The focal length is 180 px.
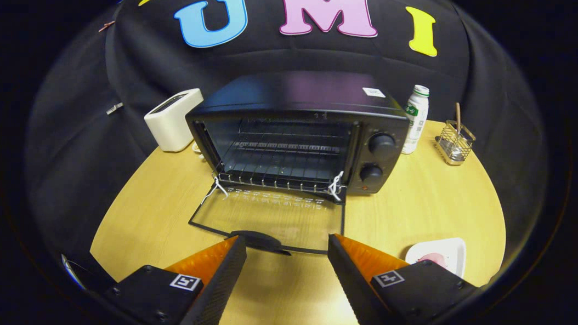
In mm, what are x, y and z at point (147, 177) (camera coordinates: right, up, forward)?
(-439, -51, 432)

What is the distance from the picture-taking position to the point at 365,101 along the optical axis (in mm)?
226

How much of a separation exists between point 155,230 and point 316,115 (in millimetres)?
419

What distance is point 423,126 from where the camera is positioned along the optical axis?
34.5 centimetres

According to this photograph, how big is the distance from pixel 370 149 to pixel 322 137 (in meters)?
0.180

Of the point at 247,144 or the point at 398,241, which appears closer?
the point at 398,241

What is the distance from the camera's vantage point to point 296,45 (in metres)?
0.527

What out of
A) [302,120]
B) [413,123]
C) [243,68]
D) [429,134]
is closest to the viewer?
[302,120]

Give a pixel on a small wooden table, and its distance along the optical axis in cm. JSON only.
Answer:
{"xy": [425, 207], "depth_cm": 27.4}

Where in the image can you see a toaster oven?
(299, 130)

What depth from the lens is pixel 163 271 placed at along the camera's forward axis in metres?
0.061

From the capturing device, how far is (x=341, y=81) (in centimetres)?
29.4

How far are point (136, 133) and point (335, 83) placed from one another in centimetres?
84.8

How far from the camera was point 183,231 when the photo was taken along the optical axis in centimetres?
29.2

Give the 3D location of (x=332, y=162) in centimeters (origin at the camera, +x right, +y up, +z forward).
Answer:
(9.0, 0.0, 36.4)

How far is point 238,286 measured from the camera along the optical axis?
0.711ft

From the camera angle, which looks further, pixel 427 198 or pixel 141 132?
pixel 141 132

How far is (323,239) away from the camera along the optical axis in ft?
0.883

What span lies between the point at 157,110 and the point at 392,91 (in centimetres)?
89.7
